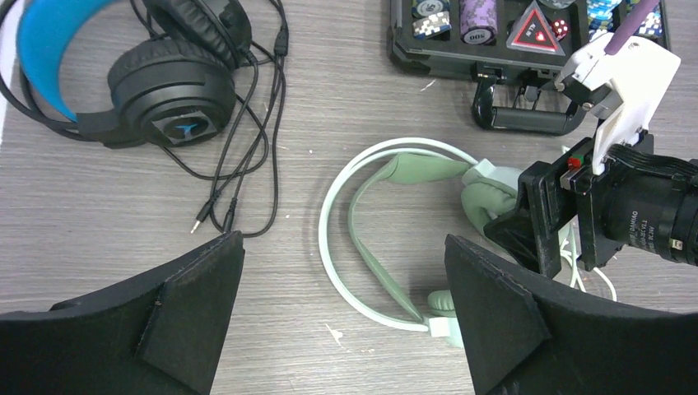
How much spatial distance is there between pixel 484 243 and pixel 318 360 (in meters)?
0.215

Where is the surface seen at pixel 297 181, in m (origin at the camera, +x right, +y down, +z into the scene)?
(-0.054, -0.019, 0.373)

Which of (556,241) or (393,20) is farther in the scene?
(393,20)

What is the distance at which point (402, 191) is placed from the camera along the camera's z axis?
0.389 m

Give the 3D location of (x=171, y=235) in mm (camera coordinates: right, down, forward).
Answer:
(-172, 35, 345)

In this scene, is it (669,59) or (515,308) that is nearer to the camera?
(515,308)

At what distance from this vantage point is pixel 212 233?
0.351 metres

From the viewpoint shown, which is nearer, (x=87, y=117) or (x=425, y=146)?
(x=87, y=117)

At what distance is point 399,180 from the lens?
1.236 ft

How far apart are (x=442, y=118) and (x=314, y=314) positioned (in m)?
0.258

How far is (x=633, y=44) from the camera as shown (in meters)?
0.206

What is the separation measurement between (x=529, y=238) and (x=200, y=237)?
297 millimetres

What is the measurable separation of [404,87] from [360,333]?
27.4 cm

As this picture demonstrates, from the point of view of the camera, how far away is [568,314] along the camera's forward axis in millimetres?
67

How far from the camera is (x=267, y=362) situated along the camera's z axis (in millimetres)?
340

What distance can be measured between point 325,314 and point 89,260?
229 mm

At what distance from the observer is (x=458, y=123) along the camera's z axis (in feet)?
1.354

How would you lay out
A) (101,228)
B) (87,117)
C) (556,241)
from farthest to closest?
(101,228) → (87,117) → (556,241)

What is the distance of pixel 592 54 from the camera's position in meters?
0.202

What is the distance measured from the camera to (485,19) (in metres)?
0.361

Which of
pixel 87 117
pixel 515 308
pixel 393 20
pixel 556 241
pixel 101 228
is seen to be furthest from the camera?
pixel 393 20

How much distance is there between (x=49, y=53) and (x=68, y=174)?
4.56 inches

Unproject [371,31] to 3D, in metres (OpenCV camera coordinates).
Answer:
(0.027, -0.196, 0.414)
